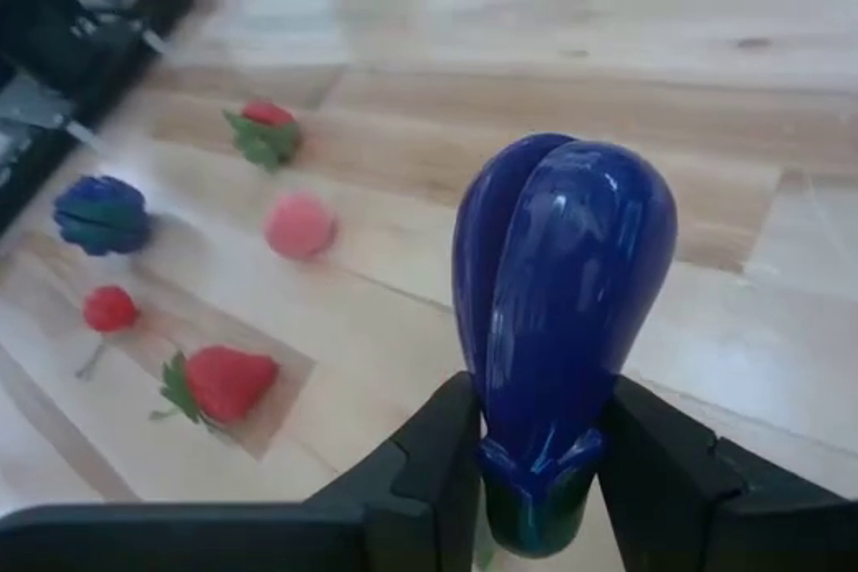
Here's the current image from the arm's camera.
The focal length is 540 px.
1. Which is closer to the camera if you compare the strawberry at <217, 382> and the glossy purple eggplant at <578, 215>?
The glossy purple eggplant
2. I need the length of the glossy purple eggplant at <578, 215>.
0.057 m
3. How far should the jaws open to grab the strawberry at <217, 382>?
0.042 m
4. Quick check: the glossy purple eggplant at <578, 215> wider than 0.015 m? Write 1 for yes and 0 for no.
1
